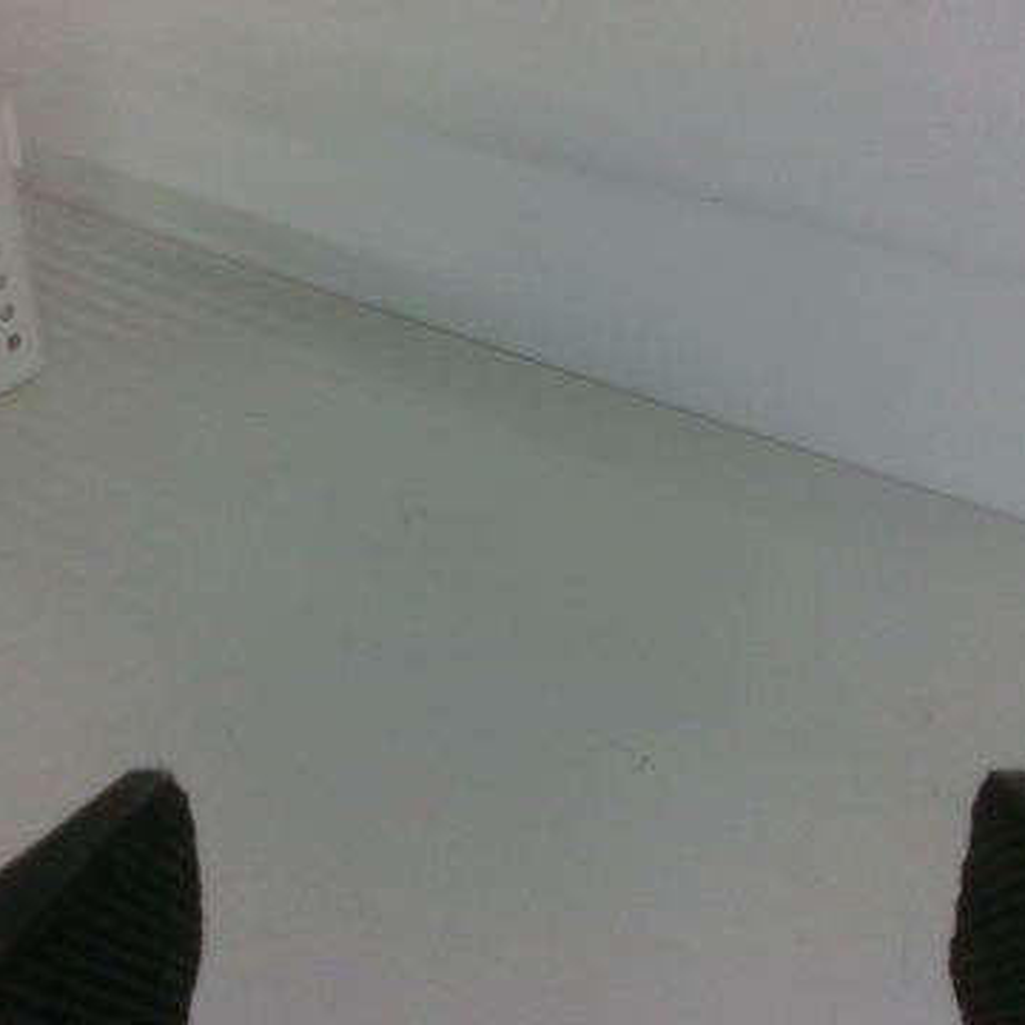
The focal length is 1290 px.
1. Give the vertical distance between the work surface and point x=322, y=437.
roughly 0.000m
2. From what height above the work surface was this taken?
roughly 0.348m
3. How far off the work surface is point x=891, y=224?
roughly 0.115m
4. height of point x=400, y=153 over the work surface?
roughly 0.089m
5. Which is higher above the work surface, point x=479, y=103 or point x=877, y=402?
point x=479, y=103
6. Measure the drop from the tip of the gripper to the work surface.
roughly 0.250m
